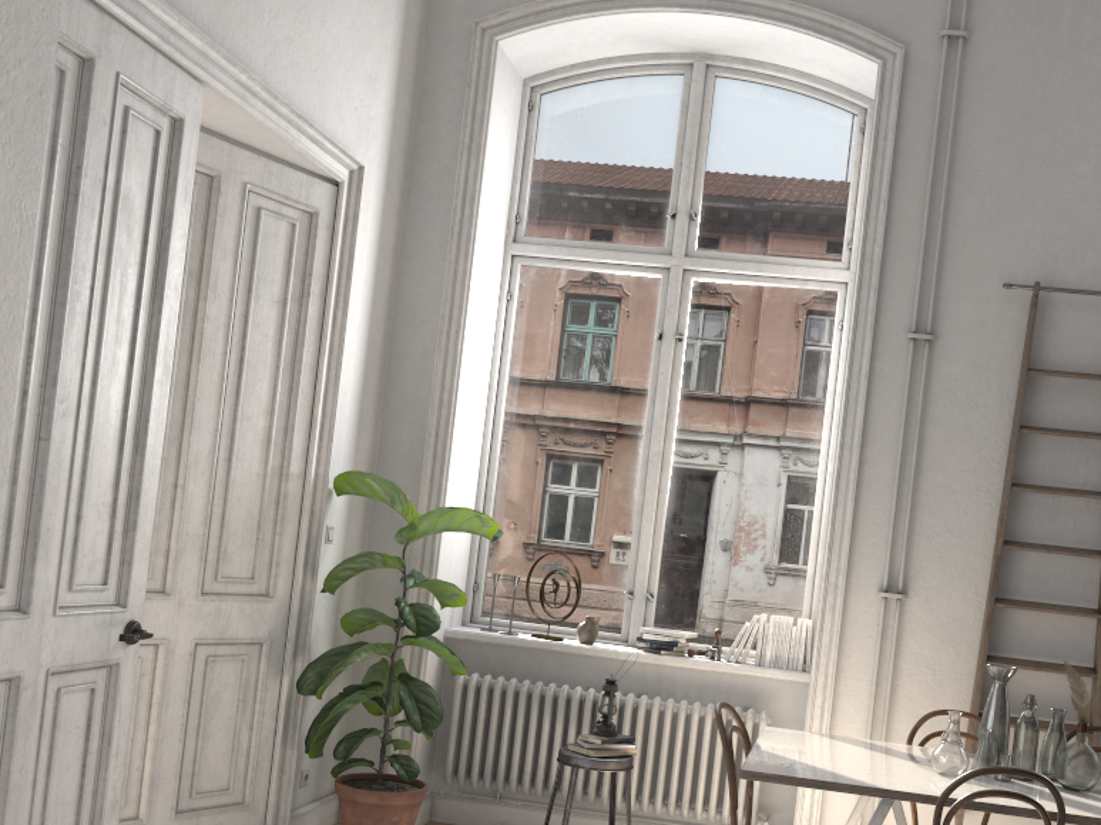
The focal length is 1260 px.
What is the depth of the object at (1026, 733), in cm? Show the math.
Edge pixels: (1032, 694), (1022, 769)
True size ≈ 26.7 cm
Apparent size = √((1032 - 1022)² + (769 - 694)²) = 76 px
Distance = focal length × true size / apparent size = 1260 × 26.7 / 76 = 442.7 cm
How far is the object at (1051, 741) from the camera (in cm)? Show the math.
Edge pixels: (1058, 709), (1050, 779)
True size ≈ 25.6 cm
Apparent size = √((1058 - 1050)² + (779 - 709)²) = 70 px
Distance = focal length × true size / apparent size = 1260 × 25.6 / 70 = 460.8 cm
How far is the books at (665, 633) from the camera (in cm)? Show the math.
Edge pixels: (639, 630), (697, 636)
True size ≈ 28.5 cm
Apparent size = √((697 - 639)² + (636 - 630)²) = 58 px
Distance = focal length × true size / apparent size = 1260 × 28.5 / 58 = 619.1 cm
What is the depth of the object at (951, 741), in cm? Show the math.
Edge pixels: (949, 711), (958, 775)
True size ≈ 22.4 cm
Apparent size = √((958 - 949)² + (775 - 711)²) = 65 px
Distance = focal length × true size / apparent size = 1260 × 22.4 / 65 = 434.2 cm
